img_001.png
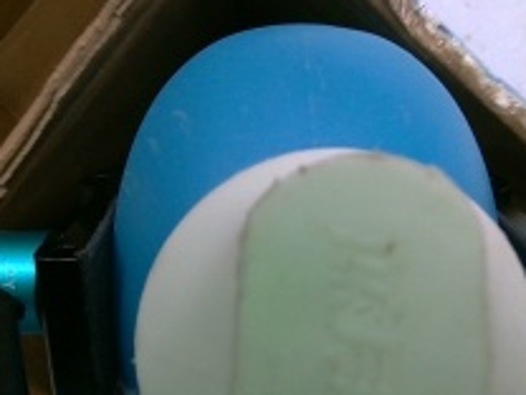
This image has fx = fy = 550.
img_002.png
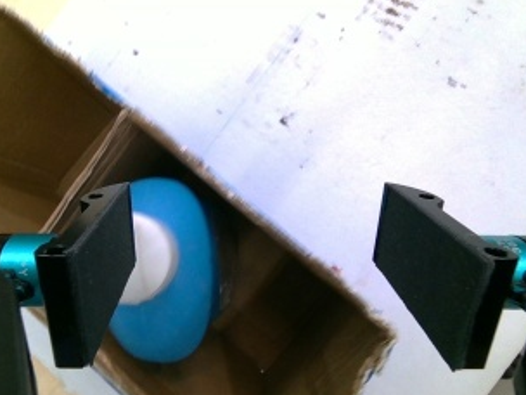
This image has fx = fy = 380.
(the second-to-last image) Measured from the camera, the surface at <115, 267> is 8.8 cm away.
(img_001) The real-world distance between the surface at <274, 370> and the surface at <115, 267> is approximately 3.8 cm.
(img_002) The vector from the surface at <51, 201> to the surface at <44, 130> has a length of 5.7 cm.
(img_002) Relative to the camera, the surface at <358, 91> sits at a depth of 33.7 cm.
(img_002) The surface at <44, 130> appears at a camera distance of 27.2 cm.
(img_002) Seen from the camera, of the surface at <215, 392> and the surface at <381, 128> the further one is the surface at <381, 128>.
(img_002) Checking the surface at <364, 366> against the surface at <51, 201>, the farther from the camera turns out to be the surface at <51, 201>.
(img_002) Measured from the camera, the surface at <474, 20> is 34.3 cm away.
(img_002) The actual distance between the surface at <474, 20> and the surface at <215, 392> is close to 36.1 cm.
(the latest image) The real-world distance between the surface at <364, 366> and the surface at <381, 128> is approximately 21.7 cm.
